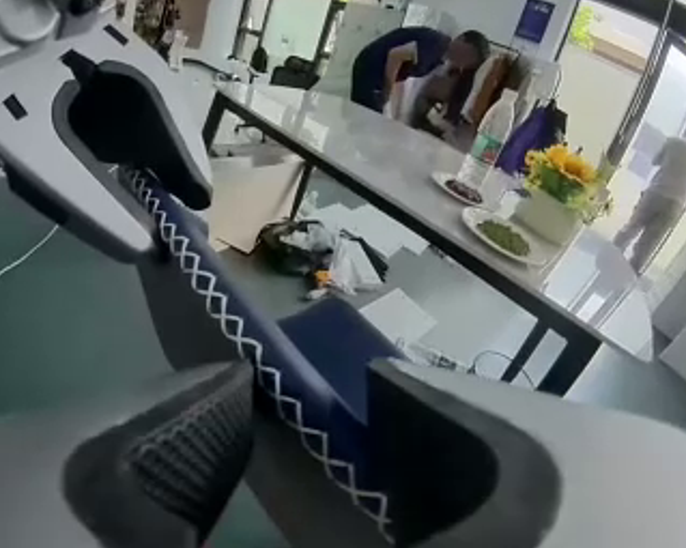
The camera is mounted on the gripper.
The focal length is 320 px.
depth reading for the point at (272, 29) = 480 centimeters
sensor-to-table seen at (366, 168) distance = 59 centimeters
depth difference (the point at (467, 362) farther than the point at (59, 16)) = 133 centimeters
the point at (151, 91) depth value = 13 centimeters
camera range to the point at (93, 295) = 97 centimeters
